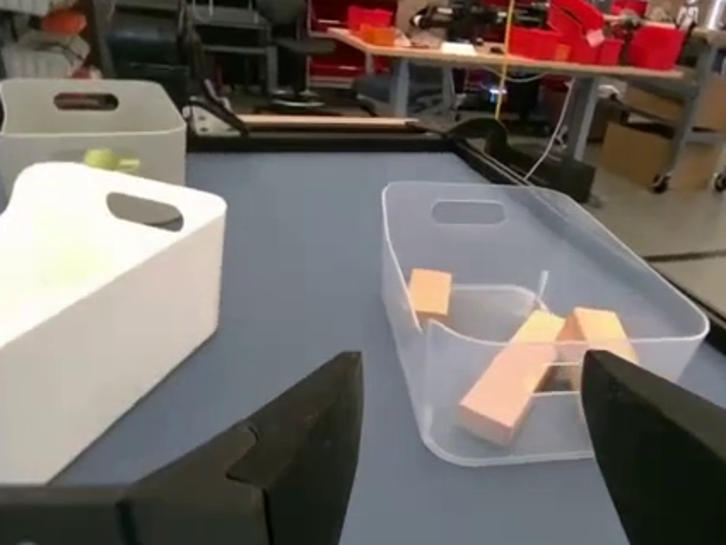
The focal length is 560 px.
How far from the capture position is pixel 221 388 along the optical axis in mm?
312

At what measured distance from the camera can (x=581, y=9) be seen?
2.48m

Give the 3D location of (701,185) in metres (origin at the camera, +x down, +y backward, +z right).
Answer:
(-0.559, -3.329, 2.166)

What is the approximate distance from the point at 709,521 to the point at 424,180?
59.8 centimetres

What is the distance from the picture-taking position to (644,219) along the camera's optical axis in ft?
9.29

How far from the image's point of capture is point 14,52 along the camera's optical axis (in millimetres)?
2377

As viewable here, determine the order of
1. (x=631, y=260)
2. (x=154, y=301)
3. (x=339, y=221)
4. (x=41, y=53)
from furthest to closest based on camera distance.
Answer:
(x=41, y=53) > (x=339, y=221) > (x=631, y=260) > (x=154, y=301)

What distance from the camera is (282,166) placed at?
2.099 feet

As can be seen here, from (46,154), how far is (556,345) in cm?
37.8

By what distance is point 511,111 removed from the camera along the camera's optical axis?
3562mm

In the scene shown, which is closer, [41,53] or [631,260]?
[631,260]

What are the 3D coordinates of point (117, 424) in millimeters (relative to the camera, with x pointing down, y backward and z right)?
(75, -283, -120)

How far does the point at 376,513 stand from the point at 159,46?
1.734 ft

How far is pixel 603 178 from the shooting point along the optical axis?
11.091 feet

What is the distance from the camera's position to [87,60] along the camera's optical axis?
286.9 cm

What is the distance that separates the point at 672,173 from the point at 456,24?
1.68 meters

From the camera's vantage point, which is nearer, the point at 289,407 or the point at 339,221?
the point at 289,407
